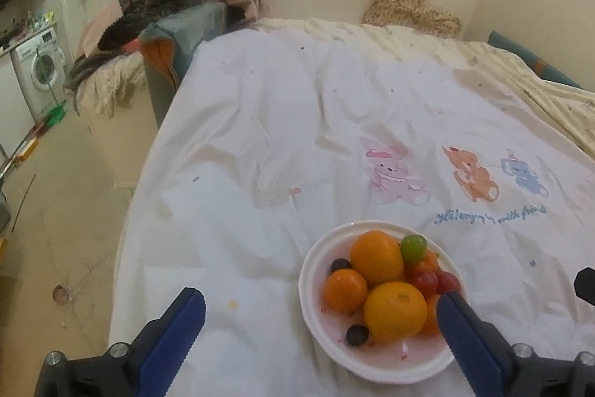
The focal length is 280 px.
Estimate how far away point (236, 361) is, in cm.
21.5
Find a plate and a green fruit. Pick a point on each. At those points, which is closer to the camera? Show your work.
Plate: pixel (420, 358), depth ≈ 24.1 cm
Green fruit: pixel (413, 247), depth ≈ 28.3 cm
Depths: 24.1 < 28.3
Closer: plate
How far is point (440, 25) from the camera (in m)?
1.302
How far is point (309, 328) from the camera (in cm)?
23.1
